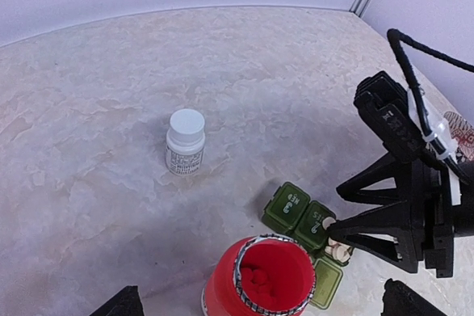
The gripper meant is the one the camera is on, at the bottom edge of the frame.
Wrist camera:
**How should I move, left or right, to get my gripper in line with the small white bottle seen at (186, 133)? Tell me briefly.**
left

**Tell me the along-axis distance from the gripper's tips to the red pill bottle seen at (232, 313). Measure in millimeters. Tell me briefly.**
Approx. 18 millimeters.

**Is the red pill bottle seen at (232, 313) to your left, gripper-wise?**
yes

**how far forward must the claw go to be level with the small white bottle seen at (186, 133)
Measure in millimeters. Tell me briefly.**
Still 142 millimeters.

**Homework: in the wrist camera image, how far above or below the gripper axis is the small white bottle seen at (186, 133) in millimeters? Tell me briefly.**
It's 12 millimeters up.

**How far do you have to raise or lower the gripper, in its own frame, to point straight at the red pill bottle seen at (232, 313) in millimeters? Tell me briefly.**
It's 35 millimeters down.

